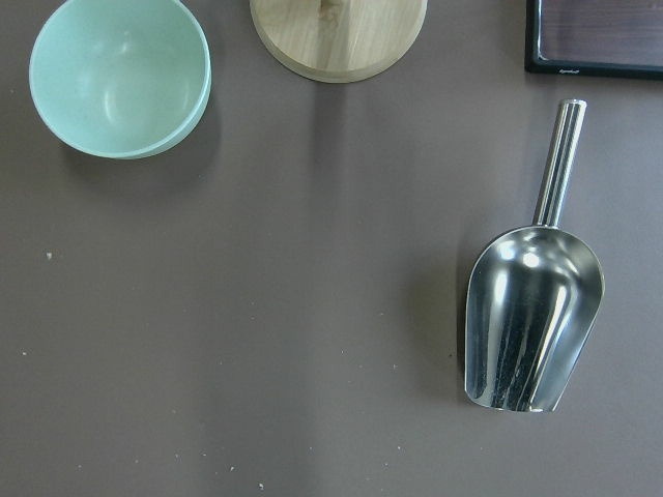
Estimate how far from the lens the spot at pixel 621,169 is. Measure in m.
0.395 m
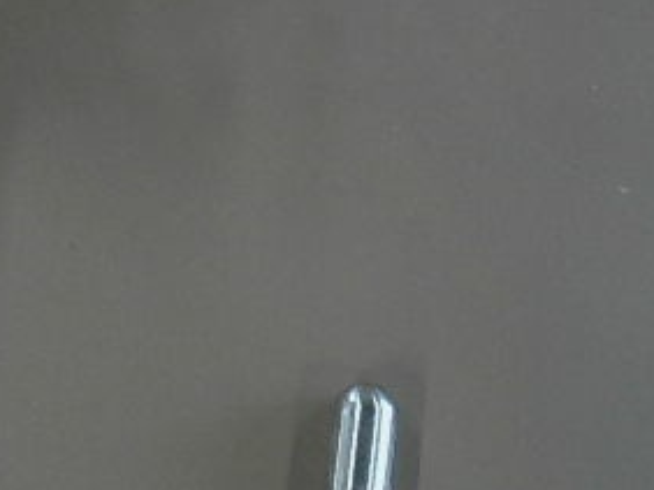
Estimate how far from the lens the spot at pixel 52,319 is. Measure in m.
0.409 m
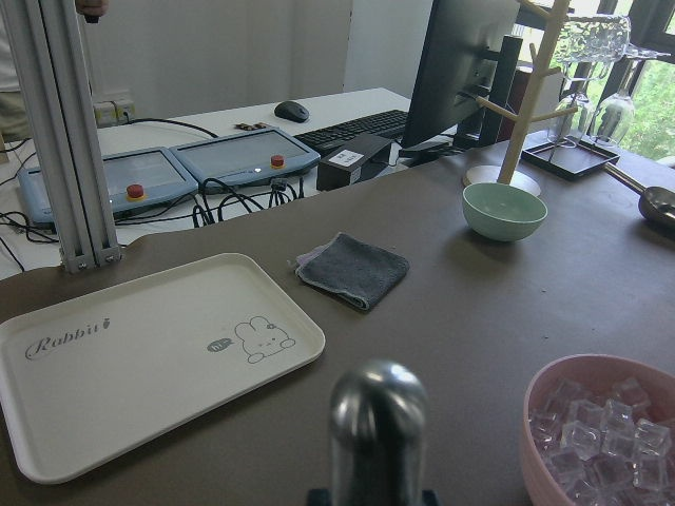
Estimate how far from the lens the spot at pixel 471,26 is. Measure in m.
0.987 m
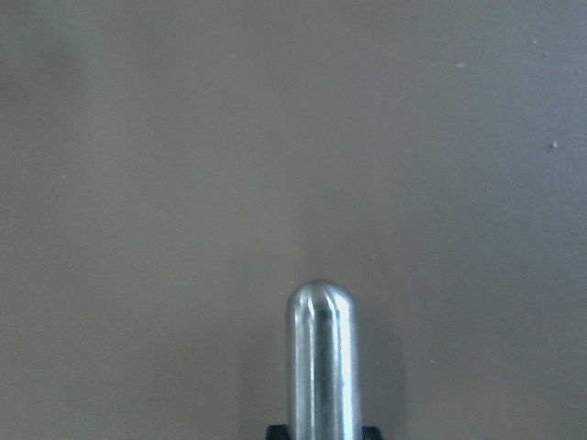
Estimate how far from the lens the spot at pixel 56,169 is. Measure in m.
0.172 m
